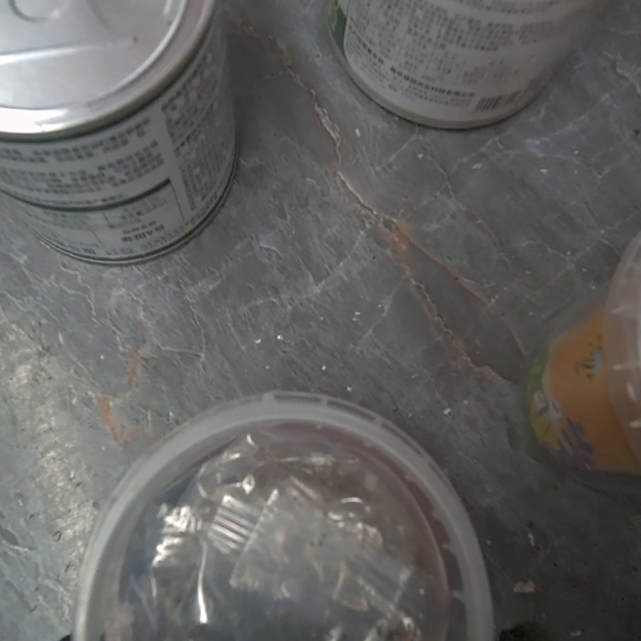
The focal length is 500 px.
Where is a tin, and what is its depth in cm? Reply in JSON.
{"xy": [453, 27], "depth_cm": 13.2}
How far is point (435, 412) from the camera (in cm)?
15.3
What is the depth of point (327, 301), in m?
0.16
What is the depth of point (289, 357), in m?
0.15
